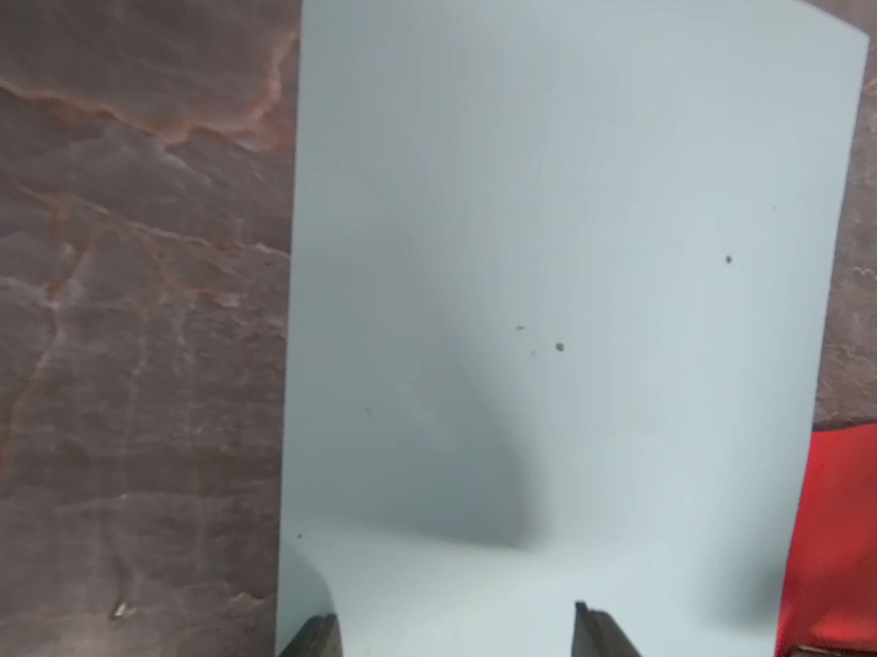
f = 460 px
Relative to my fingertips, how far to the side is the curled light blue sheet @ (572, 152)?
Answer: 0.027 m right
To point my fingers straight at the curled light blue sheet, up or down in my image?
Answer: Up
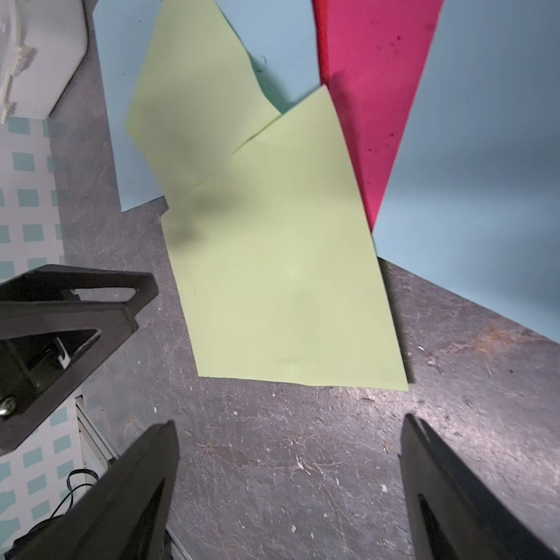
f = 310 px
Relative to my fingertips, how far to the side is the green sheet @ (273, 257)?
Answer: 0.008 m left
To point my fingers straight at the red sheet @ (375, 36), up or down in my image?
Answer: Up
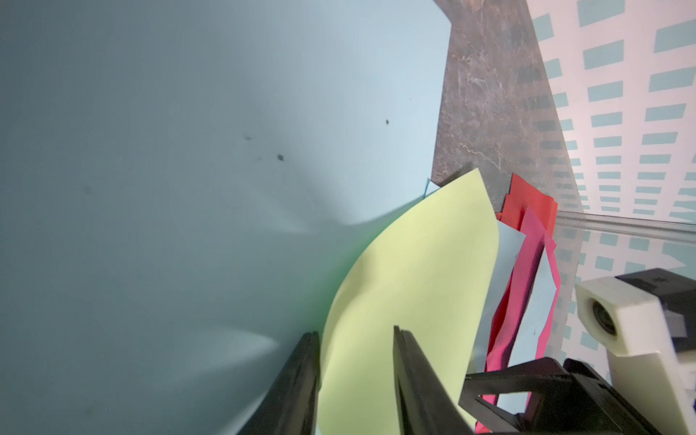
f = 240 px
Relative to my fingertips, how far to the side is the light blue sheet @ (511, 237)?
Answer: 0.149 m right
